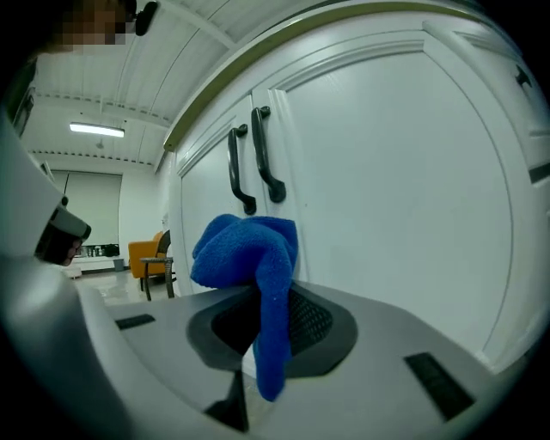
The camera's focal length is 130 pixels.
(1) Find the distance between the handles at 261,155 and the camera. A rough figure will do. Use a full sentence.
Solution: From the lens, the handles at 261,155 is about 0.11 metres away.
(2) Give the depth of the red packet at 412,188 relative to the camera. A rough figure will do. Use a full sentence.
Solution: I can't see the red packet here.
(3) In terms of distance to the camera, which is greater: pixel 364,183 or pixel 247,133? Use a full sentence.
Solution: Of the pair pixel 364,183 and pixel 247,133, the one farther out is pixel 247,133.
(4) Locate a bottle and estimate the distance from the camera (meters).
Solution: There isn't a bottle in this view.
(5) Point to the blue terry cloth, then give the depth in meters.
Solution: 250,250, 0.09 metres
